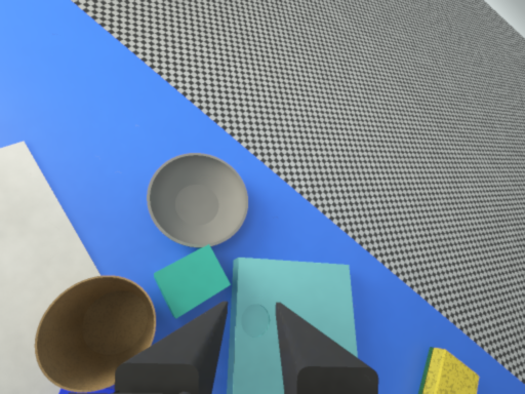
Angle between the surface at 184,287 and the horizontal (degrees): 0°
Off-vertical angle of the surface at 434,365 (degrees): 1°
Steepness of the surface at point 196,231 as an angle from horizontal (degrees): 27°
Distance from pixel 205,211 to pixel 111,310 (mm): 140 mm
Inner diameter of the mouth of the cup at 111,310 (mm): 70 mm
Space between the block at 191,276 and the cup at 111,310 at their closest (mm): 12 mm
